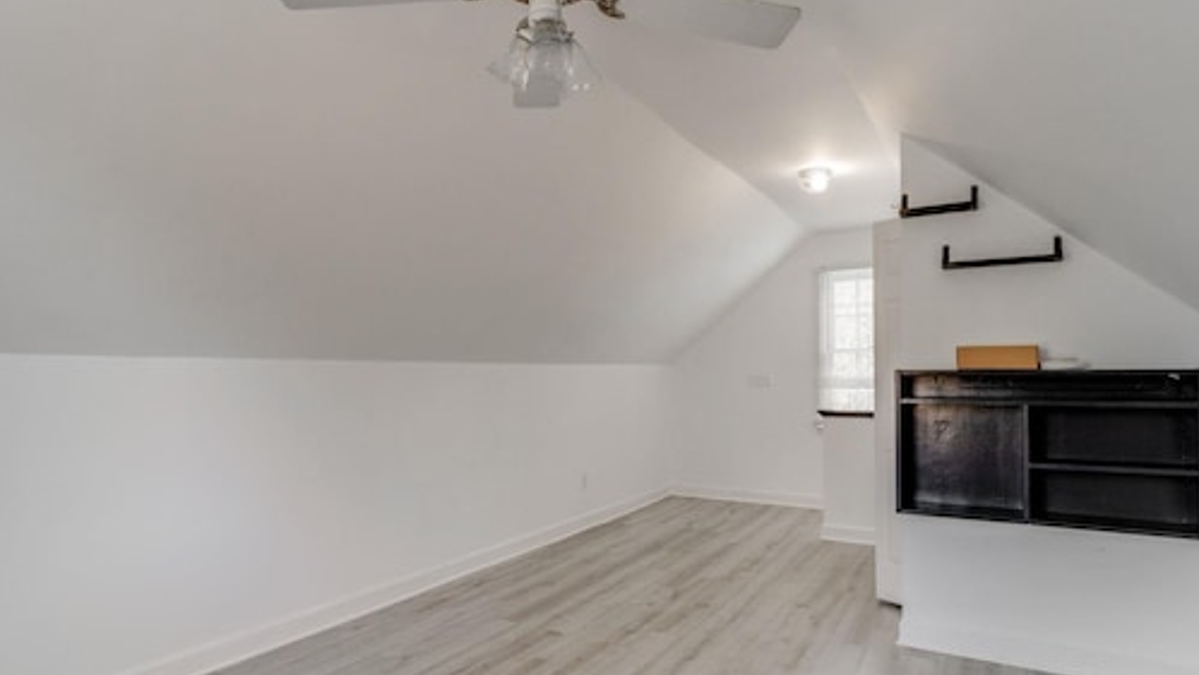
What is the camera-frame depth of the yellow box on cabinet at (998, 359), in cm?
301.5
